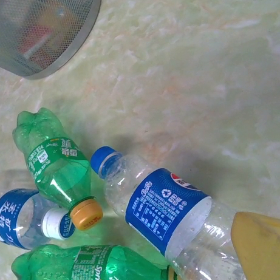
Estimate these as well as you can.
Is the target, the blue-capped bottle @ (168, 210), left or right of where the fingers are?
(A) left (B) right
B
Sideways, where's the green bottle @ (55, 167) compared to the fingertips?
(A) left: 54 mm (B) right: 54 mm
A
Tool tip moves 300 mm along its heading. Still short of the green bottle @ (55, 167) afterwards?
(A) Yes (B) No
B
How far is it, along the gripper's heading, from the fingertips to the blue-capped bottle @ (168, 210)?
(A) 108 mm (B) 31 mm (C) 17 mm (D) 58 mm
D
